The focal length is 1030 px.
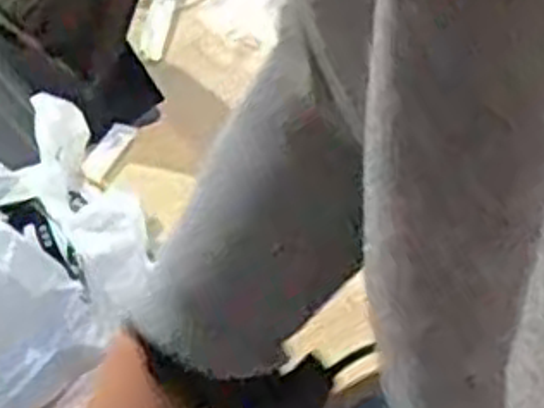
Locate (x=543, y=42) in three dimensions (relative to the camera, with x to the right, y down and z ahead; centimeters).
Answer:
(6.1, -3.7, 24.5)

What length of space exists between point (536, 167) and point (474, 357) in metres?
0.077

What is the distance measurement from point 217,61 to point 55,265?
0.464 meters

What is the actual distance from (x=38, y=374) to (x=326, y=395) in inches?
9.50

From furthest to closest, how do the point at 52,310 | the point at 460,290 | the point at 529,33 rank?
the point at 52,310
the point at 460,290
the point at 529,33

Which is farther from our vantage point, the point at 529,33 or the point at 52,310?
the point at 52,310

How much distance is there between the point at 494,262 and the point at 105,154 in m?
0.702

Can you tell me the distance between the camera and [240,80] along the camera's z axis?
109.8 cm

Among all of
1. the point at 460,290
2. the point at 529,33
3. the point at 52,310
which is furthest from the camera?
the point at 52,310

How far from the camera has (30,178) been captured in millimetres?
833

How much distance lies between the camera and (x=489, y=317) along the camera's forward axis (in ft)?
1.012

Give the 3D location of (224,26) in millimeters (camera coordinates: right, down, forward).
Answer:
(-54, -200, 1162)

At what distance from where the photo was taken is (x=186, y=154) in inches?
38.64

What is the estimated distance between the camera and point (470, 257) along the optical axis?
30.0 cm

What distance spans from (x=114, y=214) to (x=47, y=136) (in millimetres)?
107

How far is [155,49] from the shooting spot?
1.119 metres

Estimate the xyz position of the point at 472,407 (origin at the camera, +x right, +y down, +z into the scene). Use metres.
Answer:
(0.061, 0.062, 0.332)

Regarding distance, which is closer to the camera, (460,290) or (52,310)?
(460,290)

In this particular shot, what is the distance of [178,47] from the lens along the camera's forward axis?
1130 mm

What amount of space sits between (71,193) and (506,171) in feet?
2.003

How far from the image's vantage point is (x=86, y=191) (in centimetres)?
84.6

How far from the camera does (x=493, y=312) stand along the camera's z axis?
30.6 cm
